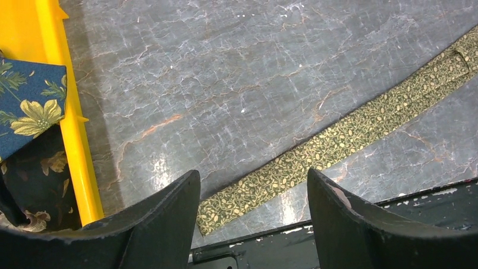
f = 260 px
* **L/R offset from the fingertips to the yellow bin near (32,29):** left 0.26 m
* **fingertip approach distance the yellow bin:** 0.21 m
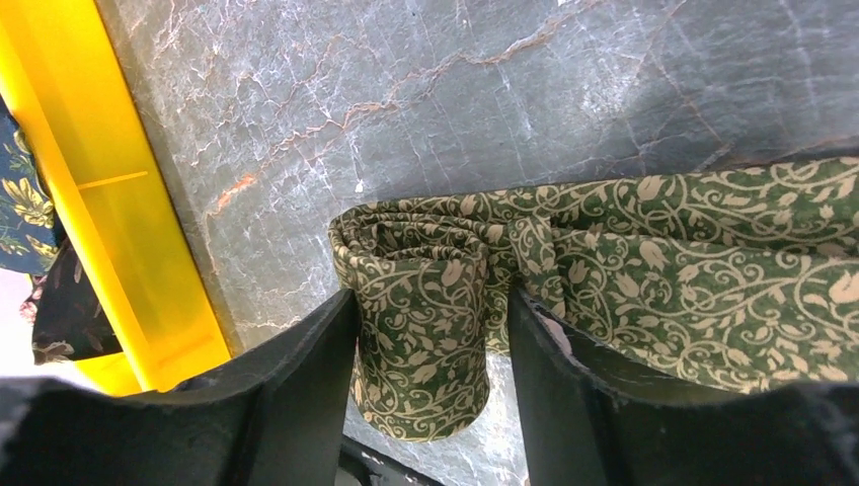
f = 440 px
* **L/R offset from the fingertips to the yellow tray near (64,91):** left 0.21 m
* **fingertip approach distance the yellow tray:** 0.15 m
